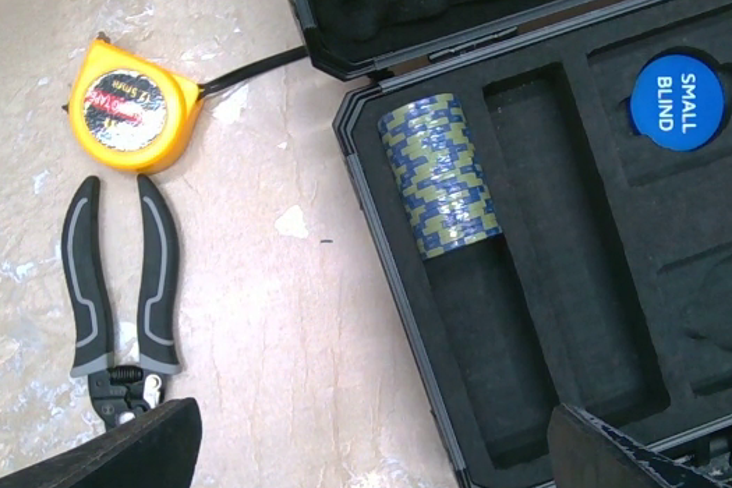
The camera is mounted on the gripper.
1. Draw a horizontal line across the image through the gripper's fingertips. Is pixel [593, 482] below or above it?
below
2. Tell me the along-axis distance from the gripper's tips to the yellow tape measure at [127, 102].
0.196 m
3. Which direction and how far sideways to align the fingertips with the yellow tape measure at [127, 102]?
left by 0.130 m
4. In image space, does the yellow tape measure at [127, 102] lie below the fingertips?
no
